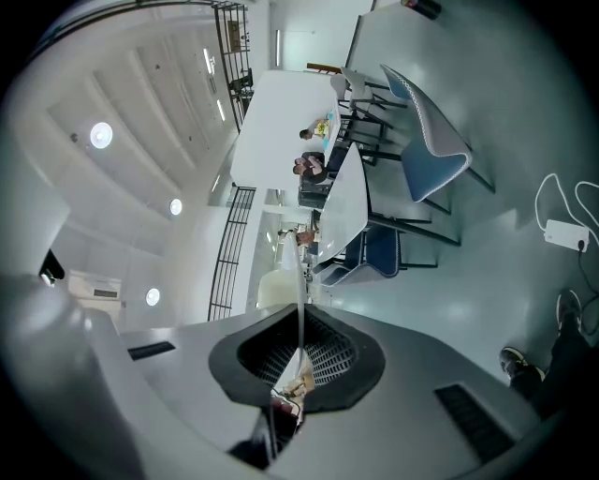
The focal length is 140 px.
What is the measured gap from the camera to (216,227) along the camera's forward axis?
4.845 meters

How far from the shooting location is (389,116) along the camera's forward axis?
133.0cm

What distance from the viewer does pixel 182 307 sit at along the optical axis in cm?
376.0

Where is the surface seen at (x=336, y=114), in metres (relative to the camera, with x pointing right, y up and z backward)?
(0.387, 1.309, -1.258)

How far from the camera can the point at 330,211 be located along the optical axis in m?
1.260

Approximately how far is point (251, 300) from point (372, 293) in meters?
4.224

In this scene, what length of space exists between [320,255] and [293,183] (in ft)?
12.598

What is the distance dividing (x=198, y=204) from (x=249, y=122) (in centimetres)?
399.6

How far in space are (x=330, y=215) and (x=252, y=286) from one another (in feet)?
14.002

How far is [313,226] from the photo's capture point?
3327 millimetres

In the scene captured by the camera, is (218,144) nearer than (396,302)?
No

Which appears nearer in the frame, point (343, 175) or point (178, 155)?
point (343, 175)

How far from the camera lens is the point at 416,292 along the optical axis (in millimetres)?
938

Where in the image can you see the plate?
(300, 296)

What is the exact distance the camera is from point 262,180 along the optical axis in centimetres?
486.5

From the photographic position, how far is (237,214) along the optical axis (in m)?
5.083

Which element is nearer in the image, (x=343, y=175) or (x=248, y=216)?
(x=343, y=175)

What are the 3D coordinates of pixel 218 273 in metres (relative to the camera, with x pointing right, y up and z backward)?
(-2.786, -1.306, -4.313)
